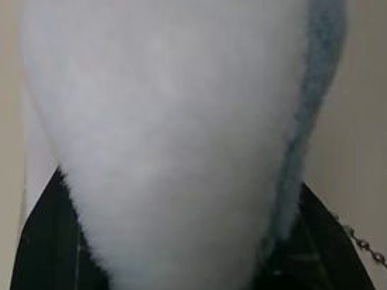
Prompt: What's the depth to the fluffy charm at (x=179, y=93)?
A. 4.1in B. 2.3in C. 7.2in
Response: B

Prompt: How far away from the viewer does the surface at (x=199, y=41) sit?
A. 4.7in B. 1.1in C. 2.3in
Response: C

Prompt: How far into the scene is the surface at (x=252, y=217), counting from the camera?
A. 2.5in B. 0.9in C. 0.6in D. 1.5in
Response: A

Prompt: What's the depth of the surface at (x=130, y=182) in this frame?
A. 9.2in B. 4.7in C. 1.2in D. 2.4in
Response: D

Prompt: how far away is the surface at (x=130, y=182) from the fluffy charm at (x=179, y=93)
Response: 0.4in.

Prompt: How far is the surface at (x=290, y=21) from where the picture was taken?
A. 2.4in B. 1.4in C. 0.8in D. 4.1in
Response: A

